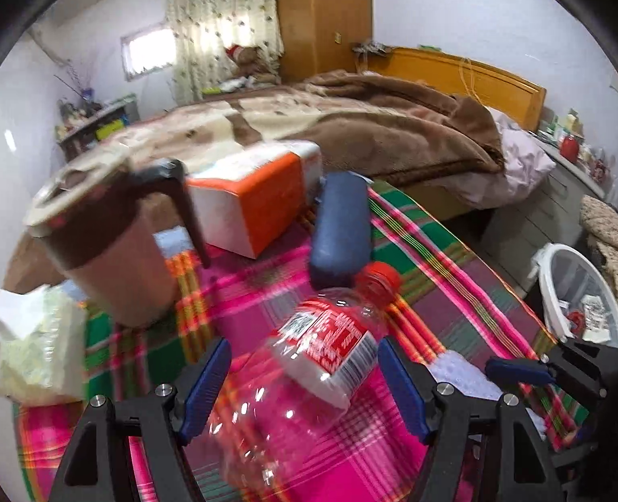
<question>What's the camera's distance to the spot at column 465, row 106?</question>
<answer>Its depth is about 68.1 centimetres.</answer>
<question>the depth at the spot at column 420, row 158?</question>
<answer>Its depth is about 53.9 centimetres.</answer>
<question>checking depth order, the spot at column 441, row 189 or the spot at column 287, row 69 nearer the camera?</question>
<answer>That's the spot at column 441, row 189.</answer>
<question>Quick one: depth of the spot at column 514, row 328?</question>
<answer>Looks like 15.9 centimetres.</answer>
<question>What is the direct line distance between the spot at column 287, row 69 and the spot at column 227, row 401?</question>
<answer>They're about 255.2 centimetres apart.</answer>
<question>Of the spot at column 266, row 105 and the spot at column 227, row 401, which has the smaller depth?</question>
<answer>Going with the spot at column 227, row 401.</answer>
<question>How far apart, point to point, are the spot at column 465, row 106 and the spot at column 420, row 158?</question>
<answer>Roughly 47.2 centimetres.</answer>
